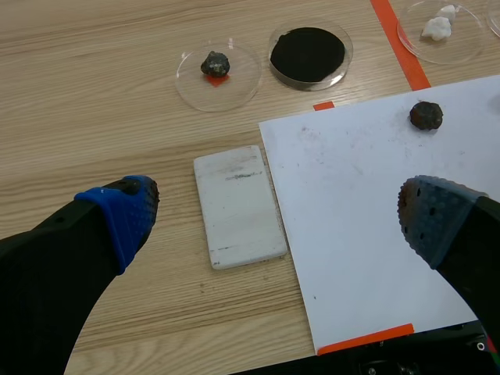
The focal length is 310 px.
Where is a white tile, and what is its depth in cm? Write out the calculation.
Position in the image: (238, 206)
Opposite edges: (226, 151), (250, 262)
Apparent size = √((250 − 226)² + (262 − 151)²) = 114 px
Physical size ≈ 10.1 cm
Distance from the camera = focal length × physical size / apparent size = 310 × 10.1 / 114 = 27.5 cm
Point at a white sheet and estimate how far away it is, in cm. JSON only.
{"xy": [375, 196], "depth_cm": 27.0}
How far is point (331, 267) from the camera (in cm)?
25.1
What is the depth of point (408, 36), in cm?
33.2
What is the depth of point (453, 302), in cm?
23.6
